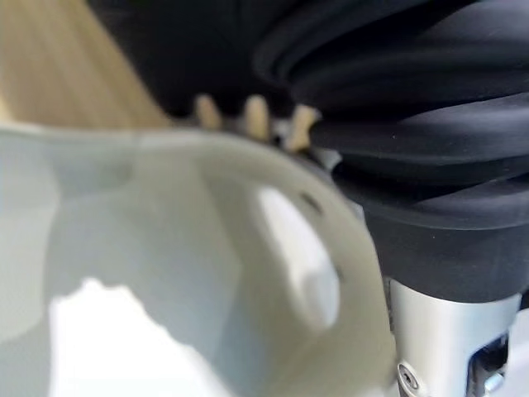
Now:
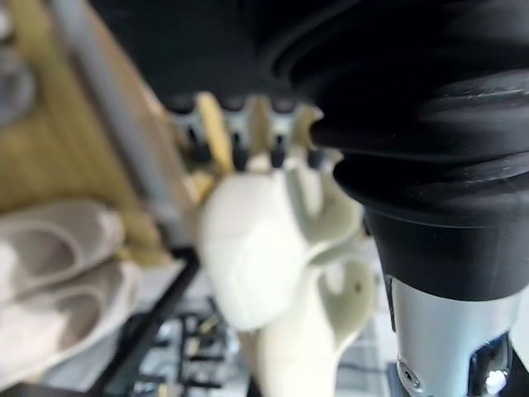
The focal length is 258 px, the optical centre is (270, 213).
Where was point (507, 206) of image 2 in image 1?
on the gripper
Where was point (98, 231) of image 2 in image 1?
out of view
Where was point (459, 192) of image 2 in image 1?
on the gripper
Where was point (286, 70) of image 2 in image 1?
on the gripper
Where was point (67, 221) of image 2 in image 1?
out of view
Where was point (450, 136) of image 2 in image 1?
on the gripper
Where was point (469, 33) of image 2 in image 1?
on the gripper
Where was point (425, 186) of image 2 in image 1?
on the gripper
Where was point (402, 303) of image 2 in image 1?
on the gripper
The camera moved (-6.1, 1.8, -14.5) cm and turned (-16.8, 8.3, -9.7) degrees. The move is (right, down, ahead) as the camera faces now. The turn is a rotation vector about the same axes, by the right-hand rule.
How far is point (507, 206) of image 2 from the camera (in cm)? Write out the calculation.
Same point in image 1: it moves with the camera, so can't triangulate
Depth ≈ 5.9 cm
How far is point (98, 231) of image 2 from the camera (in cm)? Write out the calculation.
Same point in image 1: out of view, so can't triangulate
Depth ≈ 33.0 cm
